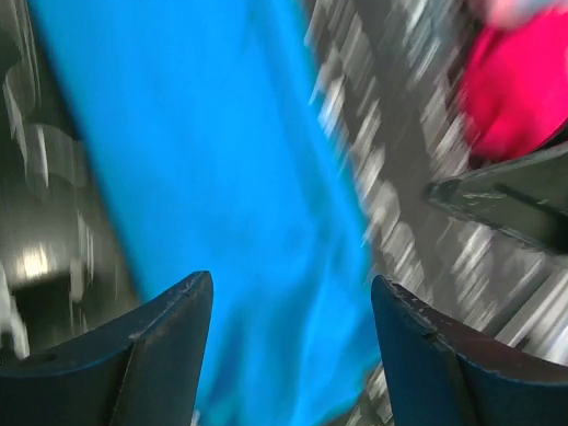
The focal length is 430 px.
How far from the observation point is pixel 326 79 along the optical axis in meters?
0.336

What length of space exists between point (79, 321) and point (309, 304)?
13.9 cm

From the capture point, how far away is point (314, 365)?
28.1 cm

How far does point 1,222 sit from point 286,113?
0.569ft

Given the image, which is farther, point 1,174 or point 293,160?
point 293,160

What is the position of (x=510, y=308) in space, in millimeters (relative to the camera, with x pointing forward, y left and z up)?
(516, -283, -119)

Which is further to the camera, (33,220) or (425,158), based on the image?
(425,158)

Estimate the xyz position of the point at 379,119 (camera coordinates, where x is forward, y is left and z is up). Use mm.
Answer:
(375, -84, 81)

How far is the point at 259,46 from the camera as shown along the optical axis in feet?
0.895

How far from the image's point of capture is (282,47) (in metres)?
0.280

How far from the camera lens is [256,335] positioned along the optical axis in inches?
10.11

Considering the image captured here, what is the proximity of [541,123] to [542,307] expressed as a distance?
27.2cm

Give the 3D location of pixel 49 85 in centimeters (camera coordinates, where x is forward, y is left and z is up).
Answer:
(20.8, 11.1, 6.0)

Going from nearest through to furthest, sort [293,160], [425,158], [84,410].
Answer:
[84,410] → [293,160] → [425,158]

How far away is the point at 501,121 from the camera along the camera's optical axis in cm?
46.4

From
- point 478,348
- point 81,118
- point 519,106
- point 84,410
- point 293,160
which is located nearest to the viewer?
point 84,410

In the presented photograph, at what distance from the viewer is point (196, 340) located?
0.126 m

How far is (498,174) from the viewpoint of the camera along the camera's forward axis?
23.9 centimetres

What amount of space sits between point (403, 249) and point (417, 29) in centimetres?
22.7

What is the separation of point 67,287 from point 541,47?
531 mm

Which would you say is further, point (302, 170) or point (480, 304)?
point (480, 304)

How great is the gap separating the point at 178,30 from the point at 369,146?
0.605 feet

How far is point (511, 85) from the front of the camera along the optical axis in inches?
18.14
